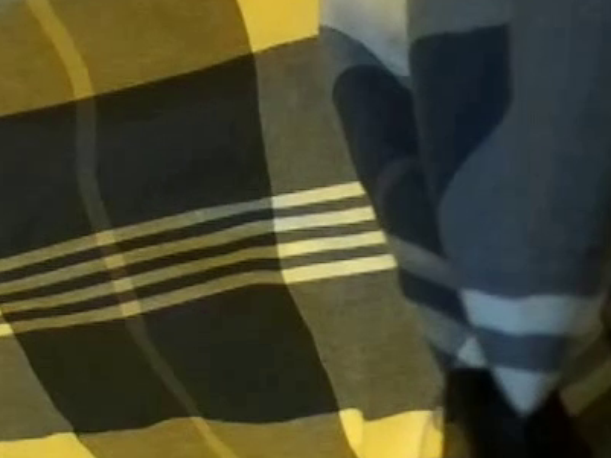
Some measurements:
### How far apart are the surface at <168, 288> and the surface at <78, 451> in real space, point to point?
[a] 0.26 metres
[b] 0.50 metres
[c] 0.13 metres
c

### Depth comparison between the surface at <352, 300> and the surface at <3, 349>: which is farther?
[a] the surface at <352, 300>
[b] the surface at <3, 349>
b

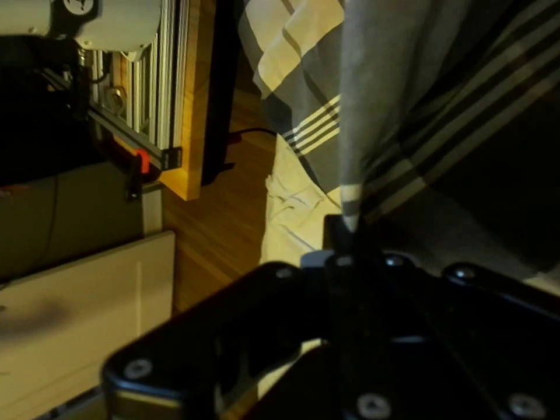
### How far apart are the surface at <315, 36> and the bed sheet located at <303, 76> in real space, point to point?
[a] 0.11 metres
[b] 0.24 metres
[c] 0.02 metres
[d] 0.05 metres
d

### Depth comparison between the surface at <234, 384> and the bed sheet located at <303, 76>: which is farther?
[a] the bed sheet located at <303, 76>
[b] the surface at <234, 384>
a

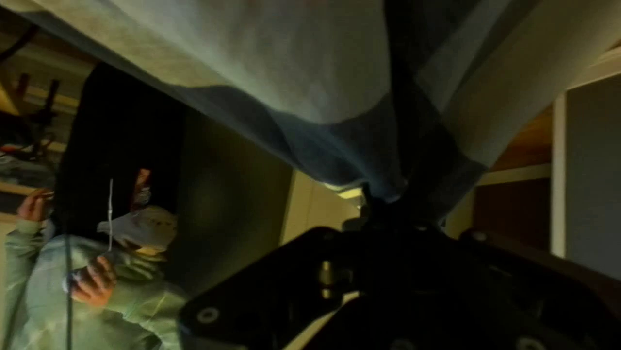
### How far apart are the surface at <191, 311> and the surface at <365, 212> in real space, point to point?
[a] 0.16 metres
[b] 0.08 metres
b

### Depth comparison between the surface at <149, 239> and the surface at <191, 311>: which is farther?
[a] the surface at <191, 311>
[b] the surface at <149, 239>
b

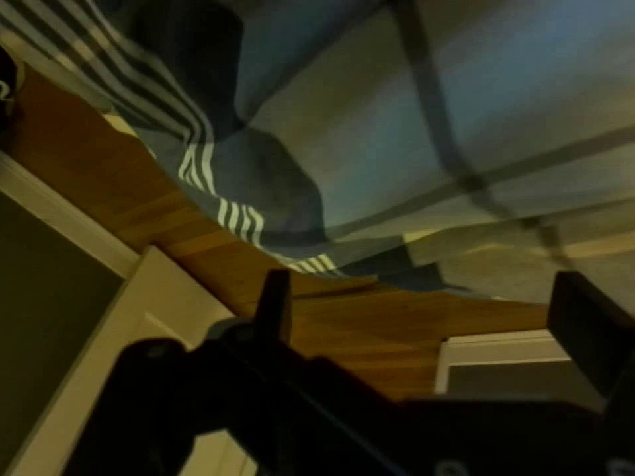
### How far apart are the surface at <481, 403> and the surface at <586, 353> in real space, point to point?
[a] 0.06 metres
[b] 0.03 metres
a

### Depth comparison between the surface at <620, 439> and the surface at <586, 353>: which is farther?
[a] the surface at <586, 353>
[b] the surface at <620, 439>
a

